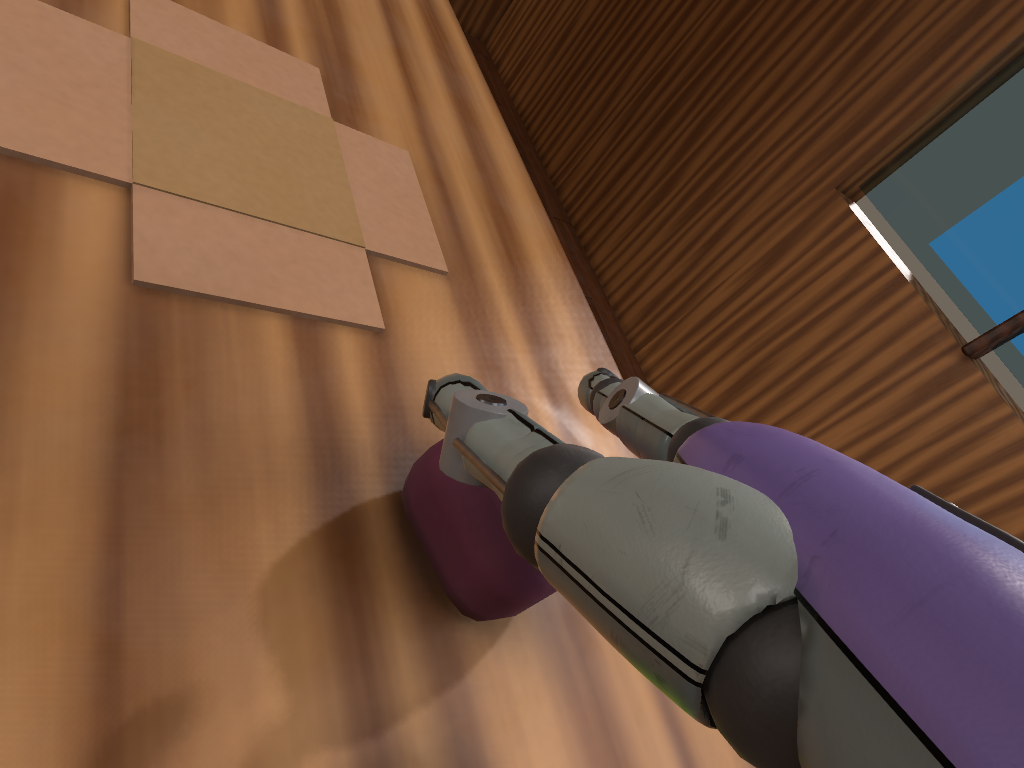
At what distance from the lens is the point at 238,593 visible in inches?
7.58

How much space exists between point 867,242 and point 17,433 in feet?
6.797

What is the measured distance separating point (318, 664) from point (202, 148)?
0.223 m

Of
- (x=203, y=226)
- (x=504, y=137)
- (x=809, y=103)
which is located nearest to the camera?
(x=203, y=226)

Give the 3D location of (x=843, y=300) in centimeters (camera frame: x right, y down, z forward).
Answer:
(95.6, -24.1, 188.8)

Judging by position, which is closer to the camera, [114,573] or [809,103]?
[114,573]

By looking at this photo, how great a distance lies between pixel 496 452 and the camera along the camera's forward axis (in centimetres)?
12.7

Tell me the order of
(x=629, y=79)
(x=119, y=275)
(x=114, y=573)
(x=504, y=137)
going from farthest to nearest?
(x=629, y=79)
(x=504, y=137)
(x=119, y=275)
(x=114, y=573)

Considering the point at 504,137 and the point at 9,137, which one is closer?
the point at 9,137

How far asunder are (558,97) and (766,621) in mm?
3164

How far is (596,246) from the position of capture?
2.658 meters

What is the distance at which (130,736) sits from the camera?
0.158m

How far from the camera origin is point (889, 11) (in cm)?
188.7

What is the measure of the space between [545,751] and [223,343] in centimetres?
18.4

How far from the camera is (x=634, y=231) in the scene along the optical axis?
251.5cm

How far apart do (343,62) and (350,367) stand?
253mm

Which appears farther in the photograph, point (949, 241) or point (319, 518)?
point (949, 241)

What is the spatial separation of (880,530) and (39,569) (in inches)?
7.43

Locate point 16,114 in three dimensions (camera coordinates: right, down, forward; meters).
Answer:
(-0.181, -0.098, 0.239)

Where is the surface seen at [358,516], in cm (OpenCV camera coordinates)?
(-5.5, 4.7, 23.3)

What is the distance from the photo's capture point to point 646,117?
2538 mm

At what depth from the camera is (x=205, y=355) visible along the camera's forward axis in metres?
0.232

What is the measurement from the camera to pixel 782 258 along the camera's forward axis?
204.5 centimetres
